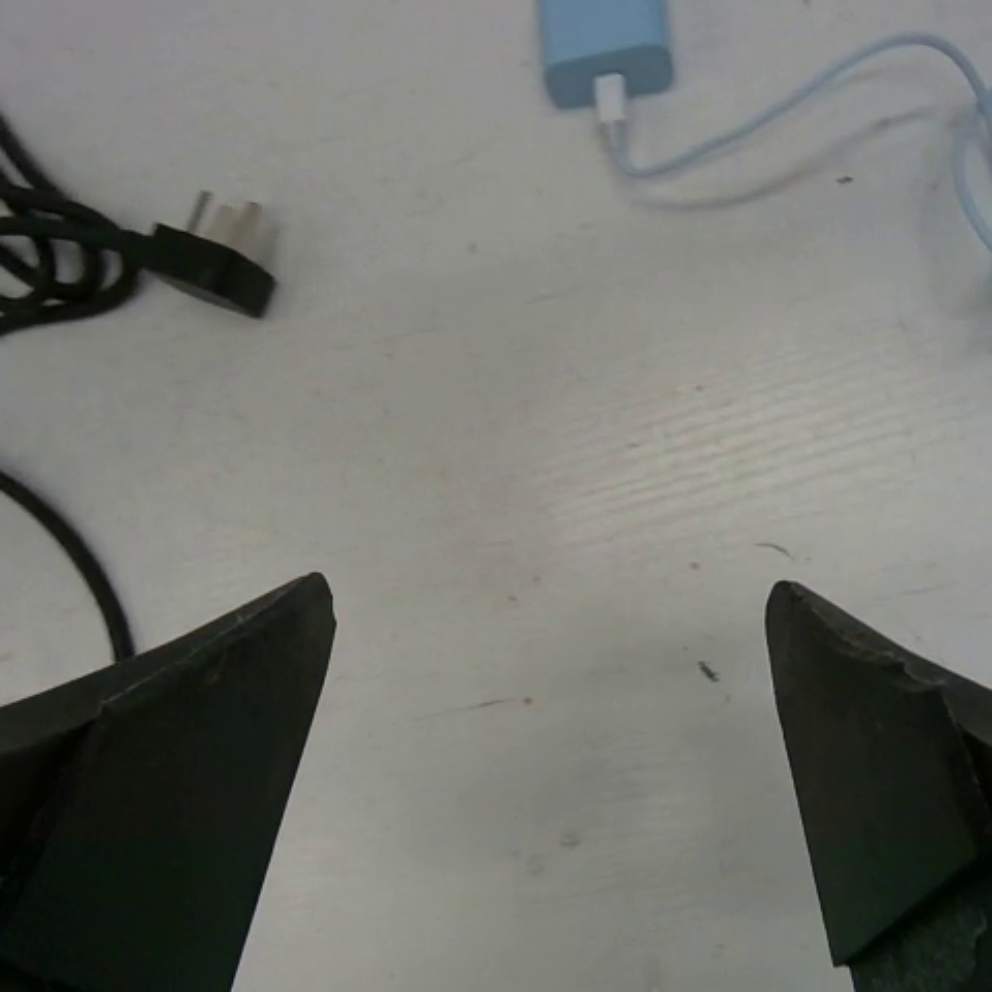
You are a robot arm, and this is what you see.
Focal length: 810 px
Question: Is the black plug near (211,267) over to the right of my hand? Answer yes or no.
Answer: No.

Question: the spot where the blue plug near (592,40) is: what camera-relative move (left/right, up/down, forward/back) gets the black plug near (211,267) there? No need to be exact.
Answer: 129 mm to the right, then 67 mm up, then 17 mm back.

